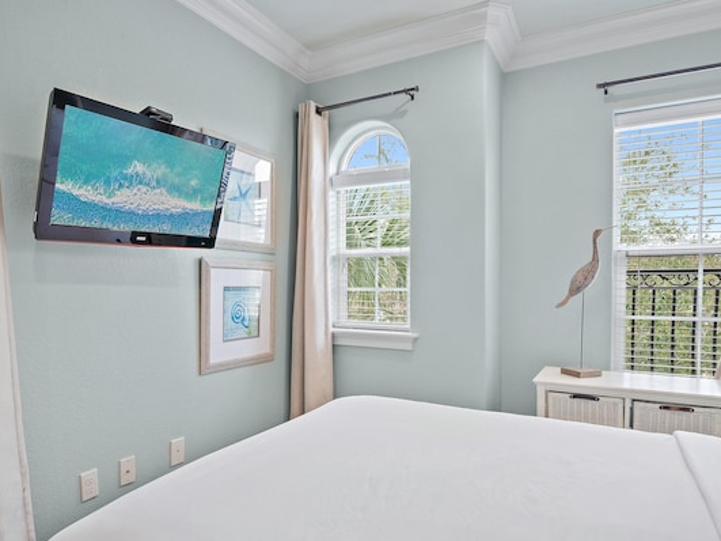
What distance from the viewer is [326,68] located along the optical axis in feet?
10.4

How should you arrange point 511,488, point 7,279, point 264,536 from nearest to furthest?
point 264,536
point 511,488
point 7,279

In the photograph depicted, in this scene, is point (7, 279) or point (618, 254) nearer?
point (7, 279)

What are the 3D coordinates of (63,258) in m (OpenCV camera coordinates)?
(-1.19, -0.05, 1.89)

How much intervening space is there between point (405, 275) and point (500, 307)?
25.5 inches

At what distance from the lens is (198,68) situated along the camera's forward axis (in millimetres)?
2455

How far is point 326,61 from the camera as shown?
3133mm

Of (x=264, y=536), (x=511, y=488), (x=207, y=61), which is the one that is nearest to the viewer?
(x=264, y=536)

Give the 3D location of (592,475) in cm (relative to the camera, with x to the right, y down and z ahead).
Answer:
(65, 58, 132)

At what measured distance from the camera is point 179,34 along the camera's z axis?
235 centimetres

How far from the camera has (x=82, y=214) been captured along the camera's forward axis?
1.81 m

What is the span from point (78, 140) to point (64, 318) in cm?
70

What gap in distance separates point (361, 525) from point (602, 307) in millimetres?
2277

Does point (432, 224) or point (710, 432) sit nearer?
point (710, 432)

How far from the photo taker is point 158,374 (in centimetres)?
225

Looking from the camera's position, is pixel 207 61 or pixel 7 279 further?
pixel 207 61

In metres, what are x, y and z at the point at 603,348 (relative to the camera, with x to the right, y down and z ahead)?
(1.45, 0.46, 2.78)

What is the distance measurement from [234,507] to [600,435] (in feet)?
4.12

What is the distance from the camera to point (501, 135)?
120 inches

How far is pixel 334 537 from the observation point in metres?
1.00

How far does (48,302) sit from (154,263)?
0.49 metres

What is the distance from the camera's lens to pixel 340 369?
3.18 metres

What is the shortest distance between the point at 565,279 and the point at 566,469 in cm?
174
